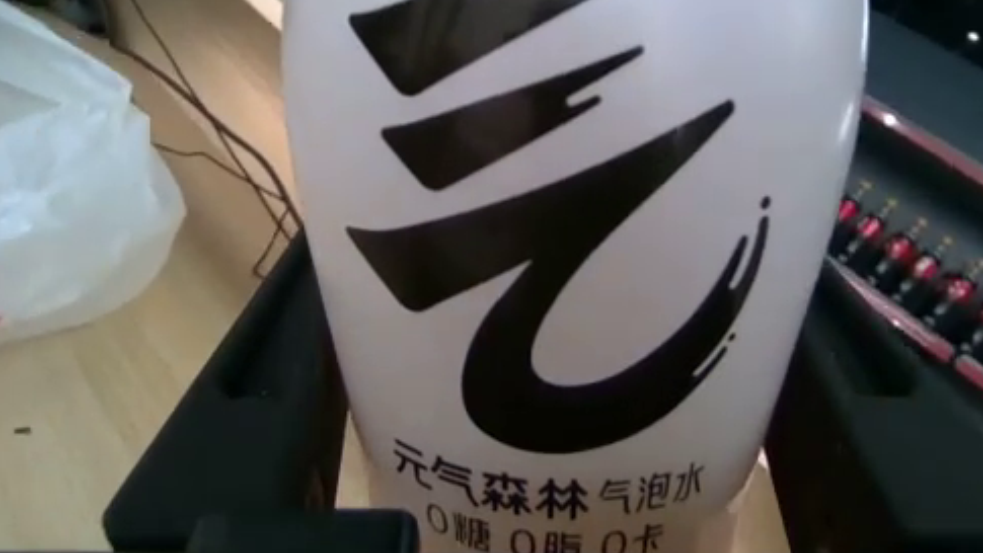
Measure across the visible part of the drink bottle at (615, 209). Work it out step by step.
Actual span: about 6.0 cm
Opposite edges: (303, 209), (832, 209)
Span in pixels = 832 - 303 = 529 px
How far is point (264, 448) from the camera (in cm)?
7.4
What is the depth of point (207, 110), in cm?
62.7
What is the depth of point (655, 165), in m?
0.063
